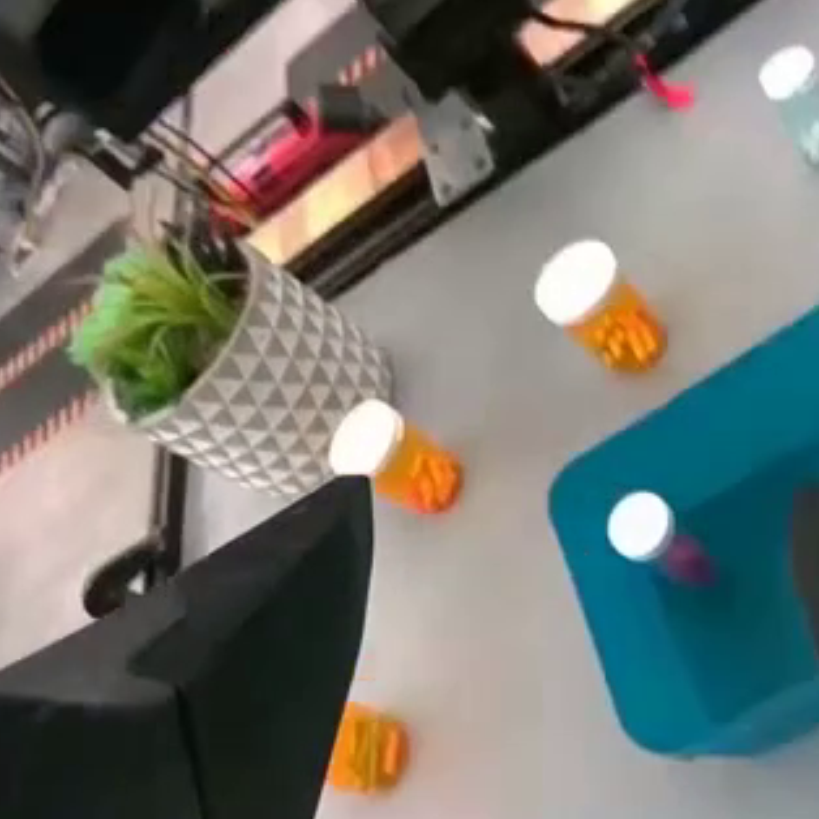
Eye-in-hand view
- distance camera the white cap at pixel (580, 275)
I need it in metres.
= 0.415
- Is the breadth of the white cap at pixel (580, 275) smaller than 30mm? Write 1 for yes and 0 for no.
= 0
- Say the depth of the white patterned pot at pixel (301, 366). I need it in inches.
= 19.2
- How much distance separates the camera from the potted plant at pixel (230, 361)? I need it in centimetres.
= 45.6
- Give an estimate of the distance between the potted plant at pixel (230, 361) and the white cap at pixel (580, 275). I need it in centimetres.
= 19.4
